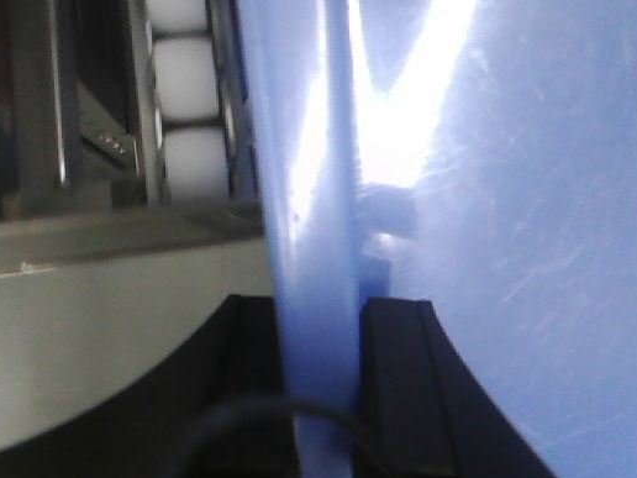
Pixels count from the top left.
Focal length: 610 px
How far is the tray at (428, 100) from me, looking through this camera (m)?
~0.146 meters
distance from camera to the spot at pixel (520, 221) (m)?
~0.161 meters
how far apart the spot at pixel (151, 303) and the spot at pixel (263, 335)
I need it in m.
~0.895 meters
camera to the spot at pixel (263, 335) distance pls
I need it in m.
~0.098 meters
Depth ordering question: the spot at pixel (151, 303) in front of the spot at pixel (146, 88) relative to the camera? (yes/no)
no
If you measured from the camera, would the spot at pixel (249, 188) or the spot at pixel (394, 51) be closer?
the spot at pixel (394, 51)
